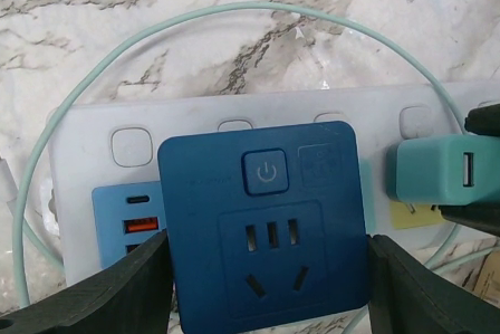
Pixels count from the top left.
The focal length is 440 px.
Need to know: does aligning with the teal two-port plug at (457, 173) require a leftward move of the jaws?
No.
Should the TCP slide left or right to align with the socket at (202, 108)?
Left.
If the hand keeps moving straight where it points, how far until the fingertips are level with the teal two-port plug at (457, 173)?
24 mm.
Checking: how far is the socket at (202, 108) from my camera right now?
179 mm.
What's the distance from the claw tips to the dark blue cube adapter at (266, 228)?
23 mm.
